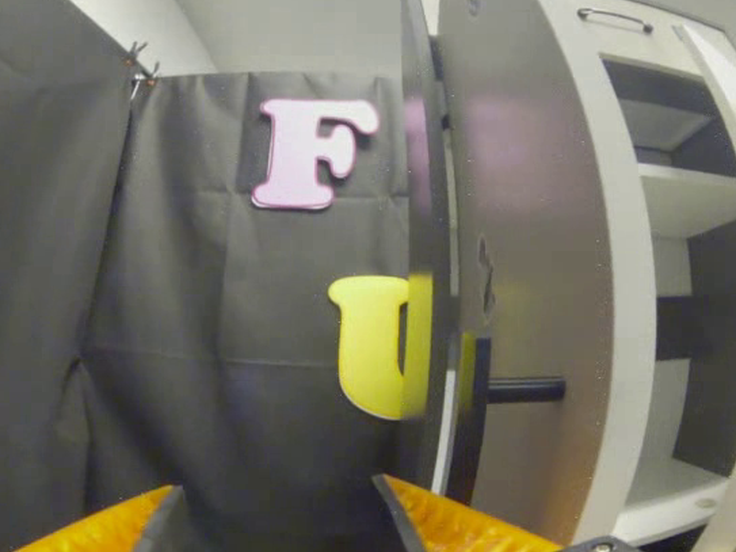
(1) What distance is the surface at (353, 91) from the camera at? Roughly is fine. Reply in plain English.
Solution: Looks like 107 centimetres.
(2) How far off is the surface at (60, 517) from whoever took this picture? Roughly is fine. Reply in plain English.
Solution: 64 centimetres.
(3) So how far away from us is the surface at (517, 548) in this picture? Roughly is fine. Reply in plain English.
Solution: Its depth is about 10 centimetres.
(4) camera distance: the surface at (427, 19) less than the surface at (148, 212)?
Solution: yes
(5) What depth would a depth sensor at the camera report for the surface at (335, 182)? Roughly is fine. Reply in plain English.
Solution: Depth: 98 centimetres.
